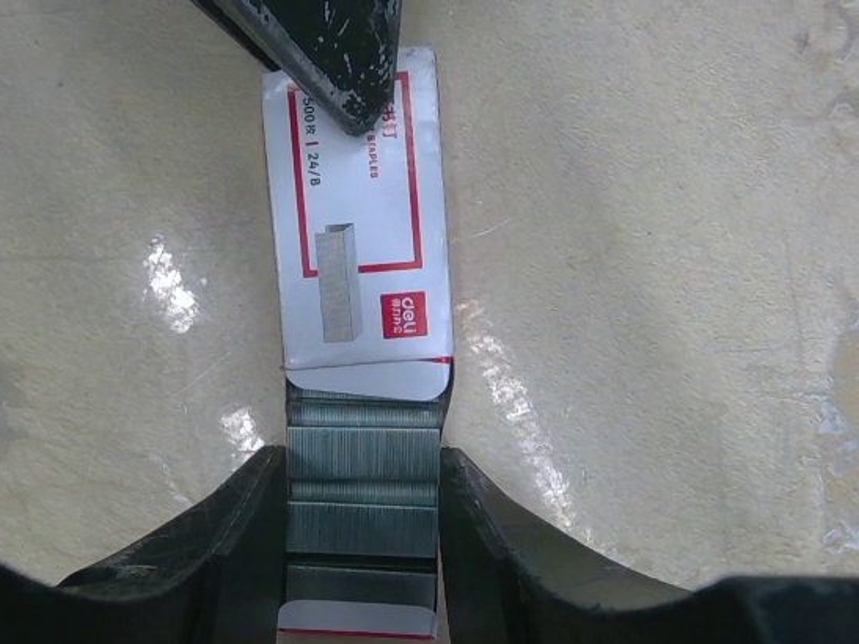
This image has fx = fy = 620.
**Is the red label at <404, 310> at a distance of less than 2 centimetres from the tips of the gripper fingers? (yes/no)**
no

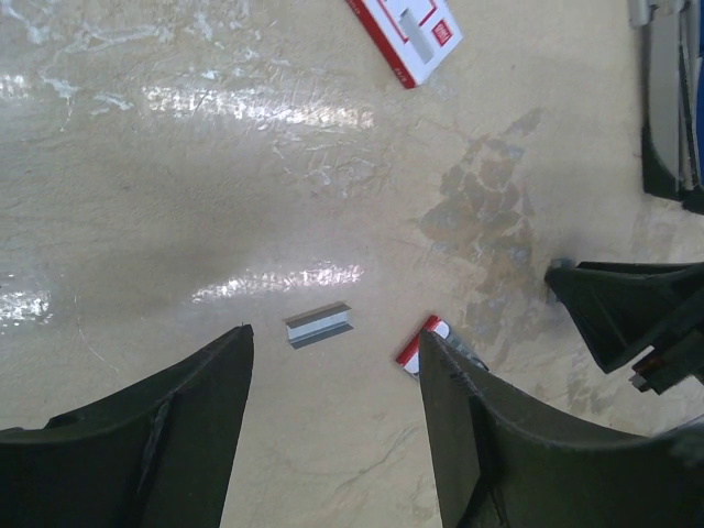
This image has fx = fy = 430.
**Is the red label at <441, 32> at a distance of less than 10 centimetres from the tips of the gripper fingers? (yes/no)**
no

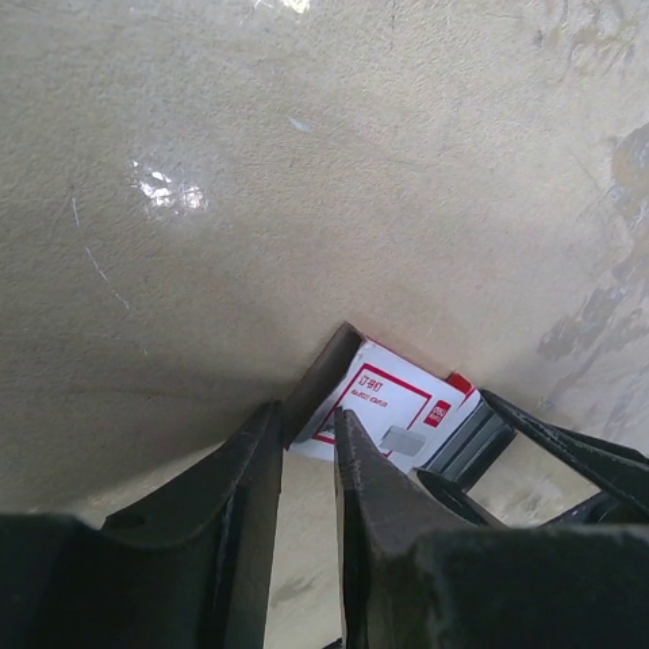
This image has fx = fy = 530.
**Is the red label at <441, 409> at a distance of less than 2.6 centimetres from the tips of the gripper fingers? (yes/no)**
no

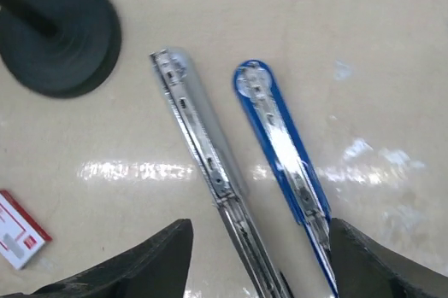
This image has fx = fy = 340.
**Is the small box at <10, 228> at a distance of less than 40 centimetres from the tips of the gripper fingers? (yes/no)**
yes

